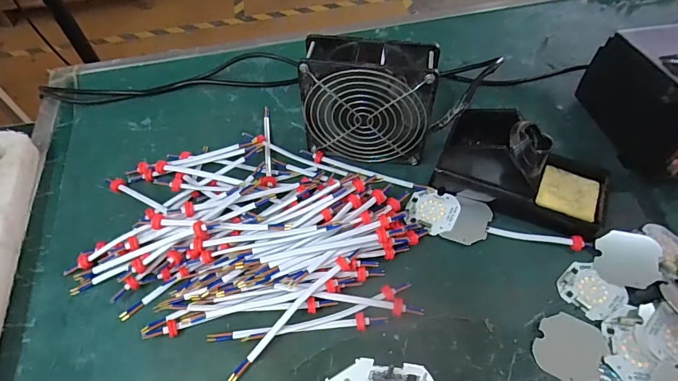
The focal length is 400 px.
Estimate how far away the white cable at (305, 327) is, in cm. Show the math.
Opposite edges: (207, 339), (386, 318)
True size ≈ 14.3 cm
Size in the image = sqrt((386 - 207)^2 + (339 - 318)^2) = 180 px
Depth = focal length * true size / size in the image = 400 * 14.3 / 180 = 31.8 cm
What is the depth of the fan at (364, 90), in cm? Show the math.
Opposite edges: (299, 85), (438, 85)
True size ≈ 13.4 cm
Size in the image = 438 - 299 = 139 px
Depth = focal length * true size / size in the image = 400 * 13.4 / 139 = 38.6 cm
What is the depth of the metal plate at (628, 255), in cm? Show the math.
Opposite edges: (594, 259), (660, 259)
True size ≈ 5.6 cm
Size in the image = 660 - 594 = 66 px
Depth = focal length * true size / size in the image = 400 * 5.6 / 66 = 33.9 cm
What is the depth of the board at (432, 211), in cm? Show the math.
Opposite edges: (409, 199), (455, 222)
True size ≈ 4.9 cm
Size in the image = sqrt((455 - 409)^2 + (222 - 199)^2) = 51 px
Depth = focal length * true size / size in the image = 400 * 4.9 / 51 = 38.4 cm
